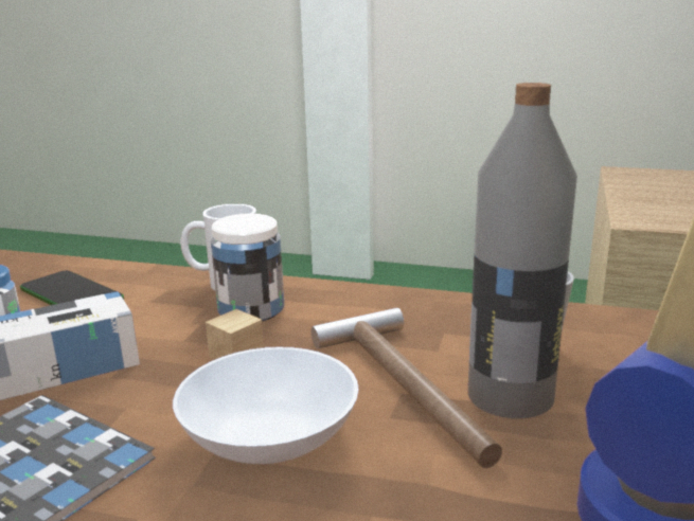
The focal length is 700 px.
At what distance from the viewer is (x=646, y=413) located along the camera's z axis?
0.46 metres

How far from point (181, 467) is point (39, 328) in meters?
0.24

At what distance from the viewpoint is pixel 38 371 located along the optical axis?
0.74 metres

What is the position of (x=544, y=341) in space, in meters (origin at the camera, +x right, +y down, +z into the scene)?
(0.184, 0.076, 0.648)

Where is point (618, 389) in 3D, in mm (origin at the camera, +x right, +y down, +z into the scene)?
(186, 88, 474)

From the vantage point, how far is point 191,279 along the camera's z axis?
1.03 meters

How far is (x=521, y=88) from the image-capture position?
1.954ft

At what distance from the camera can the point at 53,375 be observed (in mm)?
752

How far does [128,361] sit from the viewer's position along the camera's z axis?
78.8 centimetres

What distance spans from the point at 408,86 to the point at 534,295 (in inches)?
88.36

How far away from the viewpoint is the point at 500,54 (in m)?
2.61

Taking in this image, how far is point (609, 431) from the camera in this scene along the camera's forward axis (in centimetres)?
48.8

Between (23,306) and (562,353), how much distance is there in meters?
0.70
